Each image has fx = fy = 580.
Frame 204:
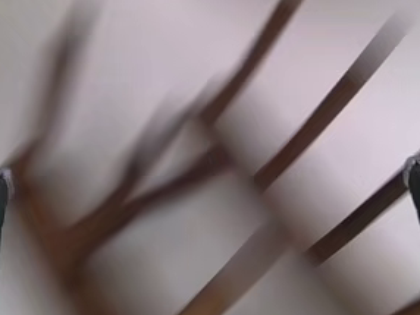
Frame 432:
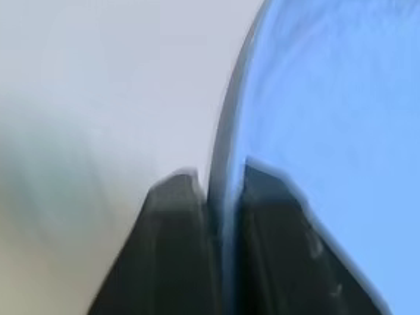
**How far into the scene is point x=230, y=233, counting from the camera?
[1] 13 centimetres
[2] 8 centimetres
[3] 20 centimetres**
2

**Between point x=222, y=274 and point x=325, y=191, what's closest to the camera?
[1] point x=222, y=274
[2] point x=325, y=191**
1

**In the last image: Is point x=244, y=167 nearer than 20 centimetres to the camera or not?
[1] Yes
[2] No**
1

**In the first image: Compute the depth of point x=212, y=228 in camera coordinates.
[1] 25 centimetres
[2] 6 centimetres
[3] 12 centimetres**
1

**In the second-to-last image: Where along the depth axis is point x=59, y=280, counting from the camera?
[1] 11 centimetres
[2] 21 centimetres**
2

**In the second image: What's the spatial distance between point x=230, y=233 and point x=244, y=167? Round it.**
1 centimetre

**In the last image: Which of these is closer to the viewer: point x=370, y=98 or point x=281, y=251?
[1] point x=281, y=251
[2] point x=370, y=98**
1

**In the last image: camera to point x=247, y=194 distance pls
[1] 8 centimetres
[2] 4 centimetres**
1

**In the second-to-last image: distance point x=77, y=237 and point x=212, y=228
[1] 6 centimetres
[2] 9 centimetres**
1

